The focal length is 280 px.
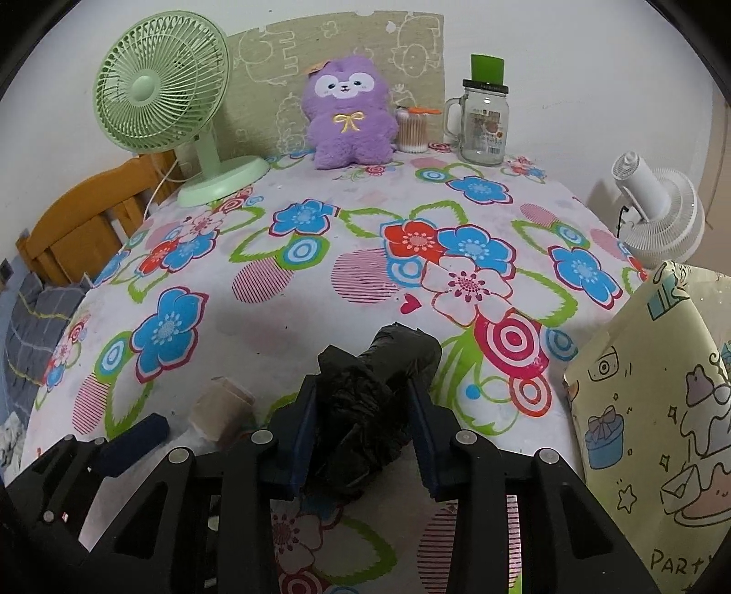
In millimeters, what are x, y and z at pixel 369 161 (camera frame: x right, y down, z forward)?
(9, -223, 371)

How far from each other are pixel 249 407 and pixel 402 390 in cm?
8.2

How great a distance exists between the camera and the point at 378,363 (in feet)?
0.394

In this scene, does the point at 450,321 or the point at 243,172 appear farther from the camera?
the point at 243,172

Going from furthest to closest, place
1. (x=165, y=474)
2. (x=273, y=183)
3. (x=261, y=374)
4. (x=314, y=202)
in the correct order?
1. (x=273, y=183)
2. (x=314, y=202)
3. (x=261, y=374)
4. (x=165, y=474)

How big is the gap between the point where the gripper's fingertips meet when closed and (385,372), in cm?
1.8

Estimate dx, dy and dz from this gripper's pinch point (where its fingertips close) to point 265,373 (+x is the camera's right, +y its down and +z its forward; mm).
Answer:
(-60, 0, 32)

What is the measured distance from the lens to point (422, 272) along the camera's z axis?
208 millimetres

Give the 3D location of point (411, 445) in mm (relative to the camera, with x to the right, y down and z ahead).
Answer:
(24, 65, 127)

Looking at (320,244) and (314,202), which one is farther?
(314,202)

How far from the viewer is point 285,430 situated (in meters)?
0.082

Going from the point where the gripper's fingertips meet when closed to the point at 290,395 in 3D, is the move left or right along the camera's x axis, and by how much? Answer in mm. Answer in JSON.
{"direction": "left", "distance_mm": 42}

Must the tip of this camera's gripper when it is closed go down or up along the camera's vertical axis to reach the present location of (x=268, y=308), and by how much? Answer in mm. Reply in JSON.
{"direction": "up", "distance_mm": 40}

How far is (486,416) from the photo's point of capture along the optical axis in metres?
0.132

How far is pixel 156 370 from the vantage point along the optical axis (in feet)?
0.541

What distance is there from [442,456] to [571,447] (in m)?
0.104

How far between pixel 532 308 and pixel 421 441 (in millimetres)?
146

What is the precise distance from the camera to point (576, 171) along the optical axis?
1.566ft

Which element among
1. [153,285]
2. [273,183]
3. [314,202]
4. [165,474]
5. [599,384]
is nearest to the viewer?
[165,474]

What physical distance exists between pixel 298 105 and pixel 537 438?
579 mm

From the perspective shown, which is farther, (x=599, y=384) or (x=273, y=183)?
(x=273, y=183)

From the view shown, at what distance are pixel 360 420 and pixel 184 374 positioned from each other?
0.441 feet

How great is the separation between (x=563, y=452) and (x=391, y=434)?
0.324 feet

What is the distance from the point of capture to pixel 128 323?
0.655 ft

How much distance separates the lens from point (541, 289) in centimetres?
18.9

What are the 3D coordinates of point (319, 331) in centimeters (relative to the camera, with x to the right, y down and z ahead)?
(-2.8, 1.1, 17.9)

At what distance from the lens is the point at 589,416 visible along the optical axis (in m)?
0.100
